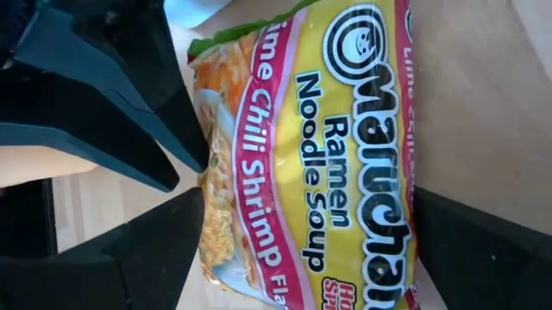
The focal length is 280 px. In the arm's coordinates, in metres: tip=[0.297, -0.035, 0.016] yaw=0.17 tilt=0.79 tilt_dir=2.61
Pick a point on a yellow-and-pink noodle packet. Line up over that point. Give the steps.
Yellow-and-pink noodle packet: at (329, 155)
Going straight down, the gripper lands at: (303, 202)
Error right in the picture: about 0.017 m
Error up in the picture: about 0.016 m
Picture right, in the arm's axes = (cos(yaw), sin(yaw)) = (cos(0.17), sin(0.17)) = (0.986, 0.169)
Picture up, in the arm's axes = (-sin(yaw), cos(yaw)) = (-0.169, 0.986)
Move = error right * picture right + error up * picture up = 0.017 * (0.986, 0.169) + 0.016 * (-0.169, 0.986) = (0.014, 0.019) m
New position = tip + move = (0.297, -0.035) + (0.014, 0.019) = (0.311, -0.016) m
Distance to move = sqrt(0.014^2 + 0.019^2) = 0.024 m
Lined up to begin with (within 0.02 m)? 0.024 >= 0.02, so no
